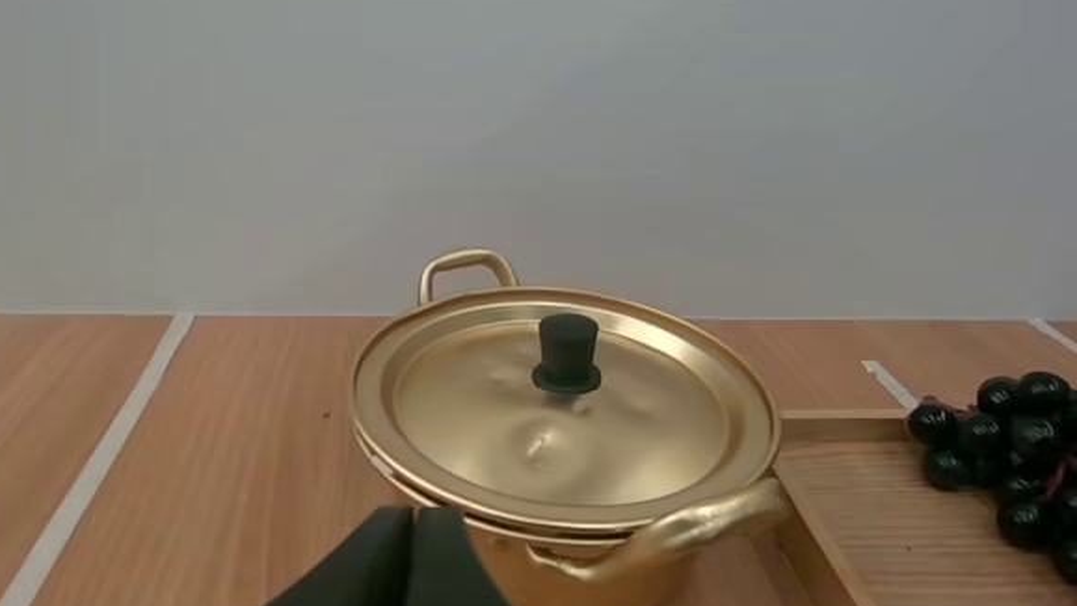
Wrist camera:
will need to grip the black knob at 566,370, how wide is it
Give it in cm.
~2.0 centimeters
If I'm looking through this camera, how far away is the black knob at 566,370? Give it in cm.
~28.1 centimeters
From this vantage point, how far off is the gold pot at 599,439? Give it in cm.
~26.2 centimeters
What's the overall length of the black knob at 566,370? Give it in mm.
~31 millimeters
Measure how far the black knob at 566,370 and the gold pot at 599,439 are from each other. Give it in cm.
~3.3 centimeters
